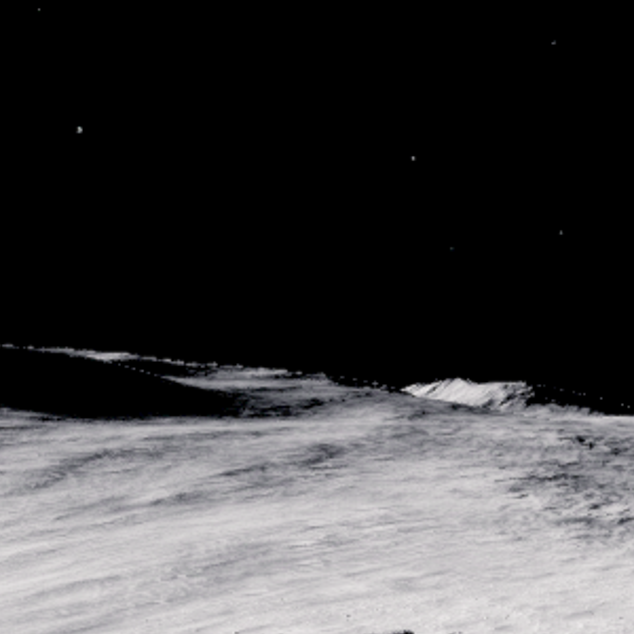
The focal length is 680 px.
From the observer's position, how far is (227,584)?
16.2 meters

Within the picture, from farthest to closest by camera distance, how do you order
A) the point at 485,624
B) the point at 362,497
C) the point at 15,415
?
the point at 15,415 > the point at 362,497 > the point at 485,624

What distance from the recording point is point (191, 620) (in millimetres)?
12364

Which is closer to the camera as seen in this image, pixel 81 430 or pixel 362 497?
pixel 362 497

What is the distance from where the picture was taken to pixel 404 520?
87.5ft

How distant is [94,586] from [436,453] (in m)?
41.8

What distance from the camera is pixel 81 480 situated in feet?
148

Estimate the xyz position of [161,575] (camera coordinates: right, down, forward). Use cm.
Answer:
(-429, 750, 1899)

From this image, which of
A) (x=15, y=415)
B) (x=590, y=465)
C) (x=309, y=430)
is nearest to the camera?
(x=590, y=465)

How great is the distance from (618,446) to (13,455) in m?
55.8

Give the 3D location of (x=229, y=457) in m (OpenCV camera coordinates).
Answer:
(-6.66, 11.68, 53.62)

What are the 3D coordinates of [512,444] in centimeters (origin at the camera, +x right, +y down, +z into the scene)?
(1963, 1327, 6457)

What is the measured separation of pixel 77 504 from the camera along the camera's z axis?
1472 inches

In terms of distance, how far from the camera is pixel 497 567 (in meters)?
14.9

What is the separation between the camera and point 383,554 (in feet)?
61.9

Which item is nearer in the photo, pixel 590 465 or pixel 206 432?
pixel 590 465

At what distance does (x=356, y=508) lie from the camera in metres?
31.3

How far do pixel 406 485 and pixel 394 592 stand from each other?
1086 inches

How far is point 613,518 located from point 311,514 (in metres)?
13.0

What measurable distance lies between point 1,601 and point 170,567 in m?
4.48

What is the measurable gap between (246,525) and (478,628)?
20461 millimetres

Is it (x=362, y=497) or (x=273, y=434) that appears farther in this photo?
(x=273, y=434)

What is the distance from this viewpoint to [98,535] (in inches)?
1125
